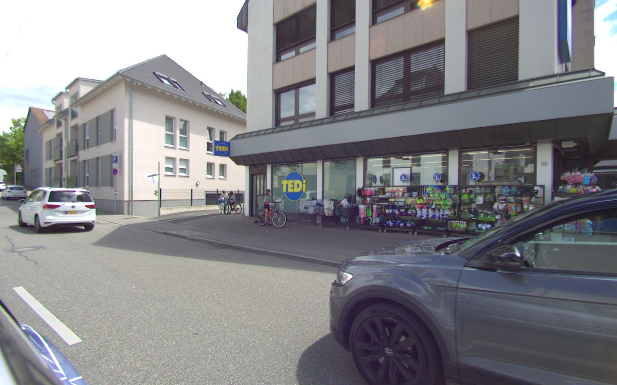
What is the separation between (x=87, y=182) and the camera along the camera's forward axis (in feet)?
85.7

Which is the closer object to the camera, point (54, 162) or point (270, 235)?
point (270, 235)

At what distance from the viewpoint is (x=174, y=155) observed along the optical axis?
76.6 ft

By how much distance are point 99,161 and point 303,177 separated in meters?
18.2

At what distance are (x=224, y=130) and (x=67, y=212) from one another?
1860 centimetres

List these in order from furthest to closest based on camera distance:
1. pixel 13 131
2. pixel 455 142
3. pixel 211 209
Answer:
pixel 13 131
pixel 211 209
pixel 455 142

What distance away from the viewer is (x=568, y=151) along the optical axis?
1001cm

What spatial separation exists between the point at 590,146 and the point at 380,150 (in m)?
5.72

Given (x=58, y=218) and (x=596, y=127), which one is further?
(x=58, y=218)

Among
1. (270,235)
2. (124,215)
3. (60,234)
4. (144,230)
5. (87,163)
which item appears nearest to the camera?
(270,235)

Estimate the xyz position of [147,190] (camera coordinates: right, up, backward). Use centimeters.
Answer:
(-1040, 6, -2140)

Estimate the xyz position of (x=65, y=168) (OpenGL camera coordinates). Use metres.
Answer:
(-22.39, 2.04, -30.09)

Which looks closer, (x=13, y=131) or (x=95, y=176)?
(x=95, y=176)

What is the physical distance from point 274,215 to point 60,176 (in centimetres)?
3171

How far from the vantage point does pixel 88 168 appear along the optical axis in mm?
26045

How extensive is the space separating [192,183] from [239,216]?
33.3 feet

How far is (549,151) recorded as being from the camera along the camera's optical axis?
314 inches

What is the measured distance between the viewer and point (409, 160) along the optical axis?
14.3 m

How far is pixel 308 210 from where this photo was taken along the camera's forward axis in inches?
485

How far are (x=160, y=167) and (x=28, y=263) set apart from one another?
646 inches

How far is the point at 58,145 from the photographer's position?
107 feet

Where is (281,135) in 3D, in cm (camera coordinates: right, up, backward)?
(-90, 222, -1301)

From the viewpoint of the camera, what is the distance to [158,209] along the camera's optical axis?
22.1 meters
